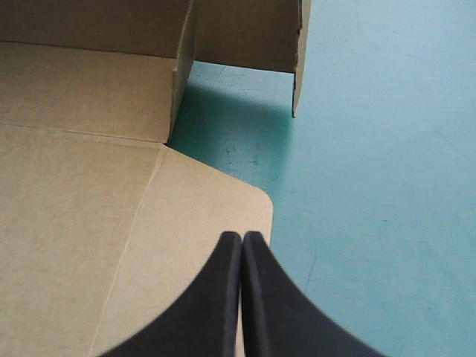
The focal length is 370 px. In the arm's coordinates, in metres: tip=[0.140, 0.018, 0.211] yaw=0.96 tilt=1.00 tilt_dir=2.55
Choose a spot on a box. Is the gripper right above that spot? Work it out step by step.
Box: pixel (103, 206)
Going straight down, the gripper lands at: (239, 339)
Offset right in the image ≈ -0.104 m
Offset up in the image ≈ 0.089 m
Image right, in the arm's axes = (cos(yaw), sin(yaw)) = (cos(0.96), sin(0.96)) = (0.574, 0.819)
Image up, in the arm's axes = (-sin(yaw), cos(yaw)) = (-0.819, 0.574)
Move = offset right × image right + offset up × image up = -0.104 × (0.574, 0.819) + 0.089 × (-0.819, 0.574) = (-0.133, -0.034) m
New position = tip + move = (0.140, 0.018) + (-0.133, -0.034) = (0.007, -0.016) m
Length of the move = √((-0.133)² + (-0.034)²) = 0.137 m
Lined up (within 0.02 m)? 0.137 ≥ 0.02, so no
